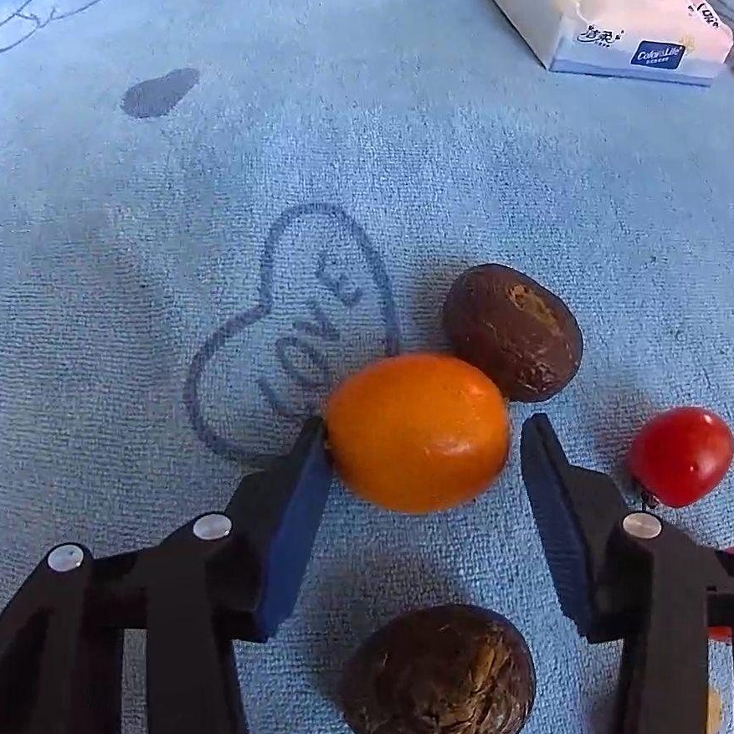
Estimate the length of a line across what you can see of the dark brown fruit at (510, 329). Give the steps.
True size ≈ 3.9 cm
Opposite edges: (453, 281), (572, 380)
Size in pixels = √((572 - 453)² + (380 - 281)²) = 155 px
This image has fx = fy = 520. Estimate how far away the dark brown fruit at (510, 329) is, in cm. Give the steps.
Distance = focal length × true size / size in pixels = 520 × 3.9 / 155 = 13.1 cm
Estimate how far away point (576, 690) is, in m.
0.096
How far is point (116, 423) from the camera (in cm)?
11.3
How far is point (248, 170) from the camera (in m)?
0.161
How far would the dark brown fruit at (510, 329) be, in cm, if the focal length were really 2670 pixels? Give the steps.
Distance = focal length × true size / size in pixels = 2670 × 3.9 / 155 = 67.2 cm
